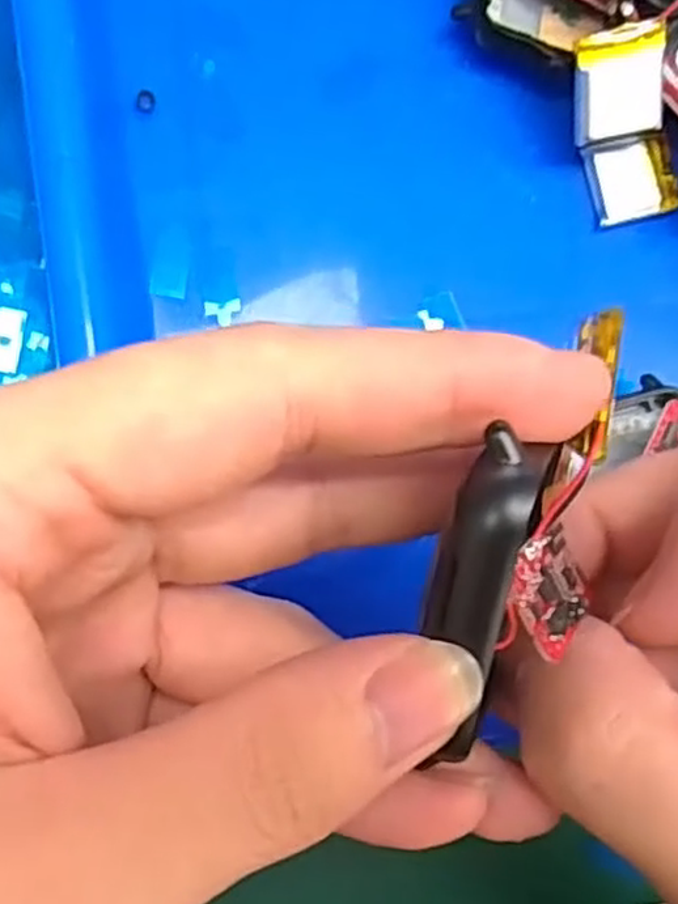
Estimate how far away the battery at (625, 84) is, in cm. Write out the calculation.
Endpoints: (620, 28), (620, 139)
Physical size ≈ 2.5 cm
Size in pixels = 139 - 28 = 111 px
Focal length ≈ 870 px
Distance = focal length × physical size / size in pixels = 870 × 2.5 / 111 = 19.6 cm
